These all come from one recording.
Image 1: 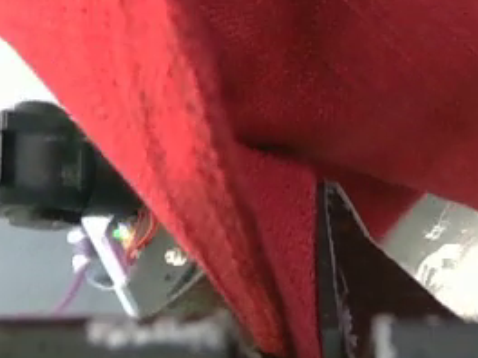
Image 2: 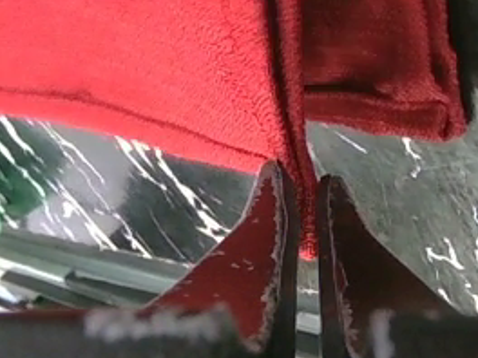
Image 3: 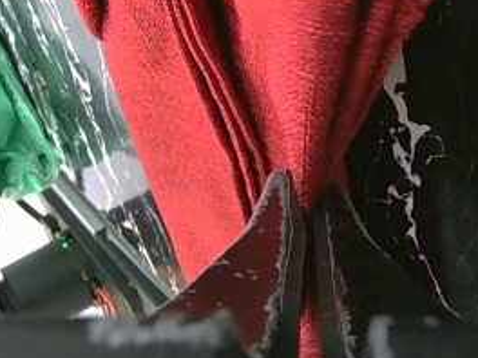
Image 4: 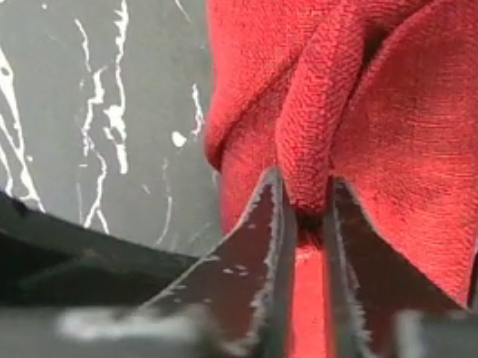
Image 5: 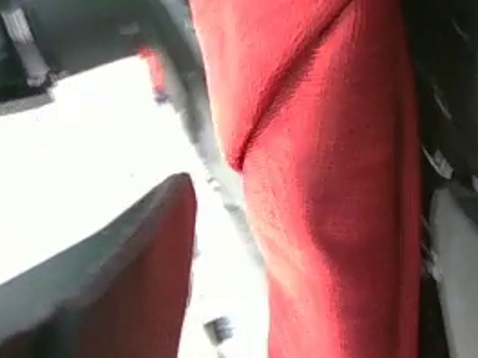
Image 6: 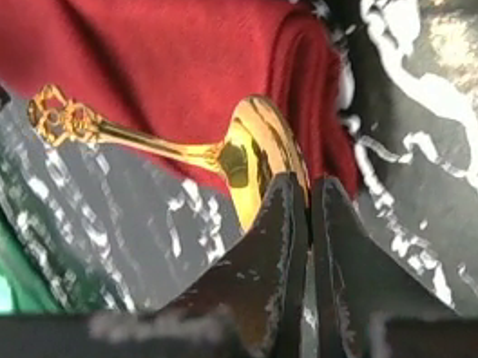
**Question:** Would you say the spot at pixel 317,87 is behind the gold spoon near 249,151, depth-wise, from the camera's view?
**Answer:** yes

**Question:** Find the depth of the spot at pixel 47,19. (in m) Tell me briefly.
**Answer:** Maybe 0.35 meters.

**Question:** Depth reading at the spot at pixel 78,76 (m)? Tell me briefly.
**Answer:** Looks like 0.34 meters.

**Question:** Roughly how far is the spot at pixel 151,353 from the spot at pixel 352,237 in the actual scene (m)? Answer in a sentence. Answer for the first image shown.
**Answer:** The distance is about 0.07 meters.

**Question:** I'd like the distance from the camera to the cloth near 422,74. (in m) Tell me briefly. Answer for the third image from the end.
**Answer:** Looks like 0.15 meters.

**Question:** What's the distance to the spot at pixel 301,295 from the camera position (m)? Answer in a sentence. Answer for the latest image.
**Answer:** I'd estimate 0.09 meters.

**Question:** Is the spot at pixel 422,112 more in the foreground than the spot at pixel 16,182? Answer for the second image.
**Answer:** yes

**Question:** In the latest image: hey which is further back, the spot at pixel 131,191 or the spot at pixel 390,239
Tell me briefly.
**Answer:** The spot at pixel 131,191.

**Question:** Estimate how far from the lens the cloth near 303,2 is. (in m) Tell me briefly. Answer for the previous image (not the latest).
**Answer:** 0.11 meters.

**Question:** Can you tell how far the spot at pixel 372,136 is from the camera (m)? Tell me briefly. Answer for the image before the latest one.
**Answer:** Maybe 0.13 meters.

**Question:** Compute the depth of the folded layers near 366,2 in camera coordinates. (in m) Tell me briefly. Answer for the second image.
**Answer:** Roughly 0.14 meters.

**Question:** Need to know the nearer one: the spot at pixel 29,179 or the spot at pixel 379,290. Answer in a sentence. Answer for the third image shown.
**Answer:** The spot at pixel 379,290 is closer.

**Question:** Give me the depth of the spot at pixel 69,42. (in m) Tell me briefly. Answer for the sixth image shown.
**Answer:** 0.33 meters from the camera.

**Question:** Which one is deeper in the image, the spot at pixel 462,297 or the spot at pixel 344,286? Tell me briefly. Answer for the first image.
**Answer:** The spot at pixel 462,297, by depth.

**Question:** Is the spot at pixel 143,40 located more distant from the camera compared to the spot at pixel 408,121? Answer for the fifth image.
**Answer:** yes

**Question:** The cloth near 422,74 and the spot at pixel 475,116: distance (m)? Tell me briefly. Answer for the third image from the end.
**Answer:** Best guess: 0.02 meters.

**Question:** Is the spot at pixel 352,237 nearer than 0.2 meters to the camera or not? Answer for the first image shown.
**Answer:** yes

